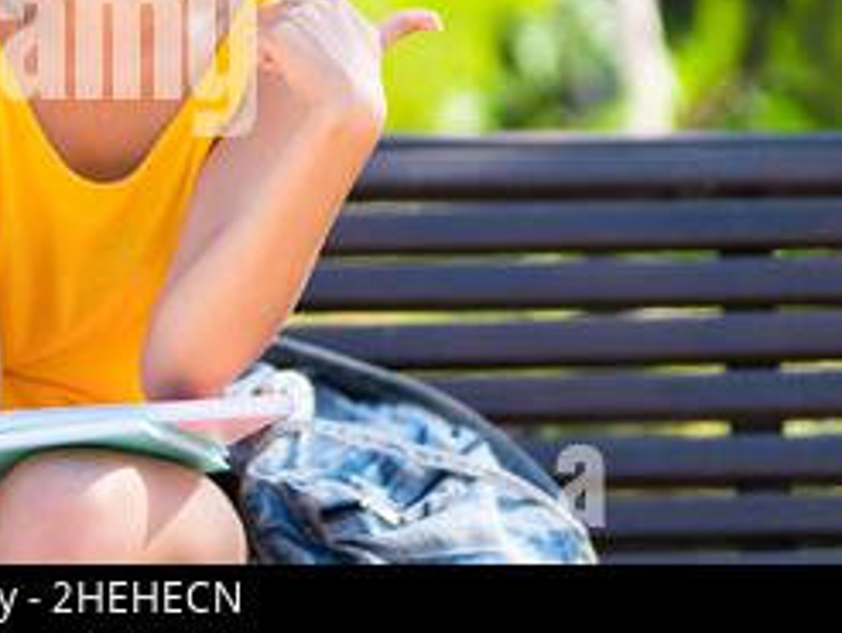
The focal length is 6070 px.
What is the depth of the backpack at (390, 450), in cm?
621.5
